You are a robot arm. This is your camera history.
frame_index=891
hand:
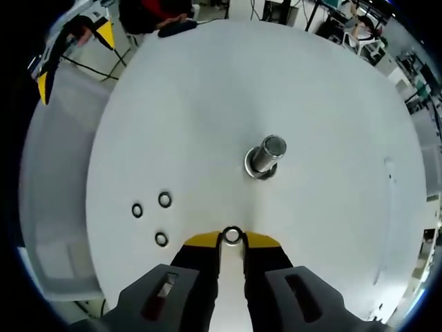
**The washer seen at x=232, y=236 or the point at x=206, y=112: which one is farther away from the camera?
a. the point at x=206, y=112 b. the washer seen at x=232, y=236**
a.

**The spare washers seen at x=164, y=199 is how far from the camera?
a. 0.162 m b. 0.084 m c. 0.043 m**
a.

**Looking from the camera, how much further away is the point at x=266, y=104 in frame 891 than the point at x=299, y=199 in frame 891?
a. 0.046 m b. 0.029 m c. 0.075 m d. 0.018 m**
b.

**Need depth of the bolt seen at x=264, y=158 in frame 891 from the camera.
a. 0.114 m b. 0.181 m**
a.

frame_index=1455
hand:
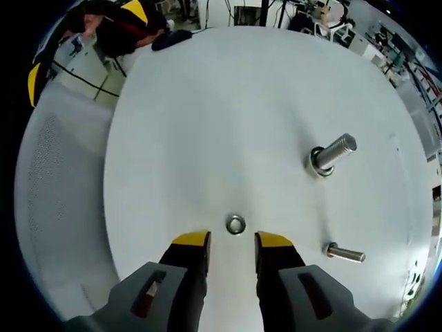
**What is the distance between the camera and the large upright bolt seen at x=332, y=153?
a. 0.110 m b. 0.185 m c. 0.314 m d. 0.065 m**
a.

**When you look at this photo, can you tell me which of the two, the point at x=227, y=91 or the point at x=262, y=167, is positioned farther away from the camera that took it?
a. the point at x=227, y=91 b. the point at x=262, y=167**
a.

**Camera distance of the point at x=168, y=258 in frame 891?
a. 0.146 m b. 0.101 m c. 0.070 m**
a.

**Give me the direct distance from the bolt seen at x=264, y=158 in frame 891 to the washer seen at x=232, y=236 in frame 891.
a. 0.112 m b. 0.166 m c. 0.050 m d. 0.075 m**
d.

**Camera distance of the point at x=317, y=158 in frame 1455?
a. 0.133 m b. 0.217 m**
a.

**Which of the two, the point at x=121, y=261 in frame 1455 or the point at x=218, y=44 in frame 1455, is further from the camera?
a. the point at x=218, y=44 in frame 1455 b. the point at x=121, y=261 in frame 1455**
a.

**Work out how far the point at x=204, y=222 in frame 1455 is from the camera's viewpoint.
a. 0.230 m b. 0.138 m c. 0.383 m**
b.

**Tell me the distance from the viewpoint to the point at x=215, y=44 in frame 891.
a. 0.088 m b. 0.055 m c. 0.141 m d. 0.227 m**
d.

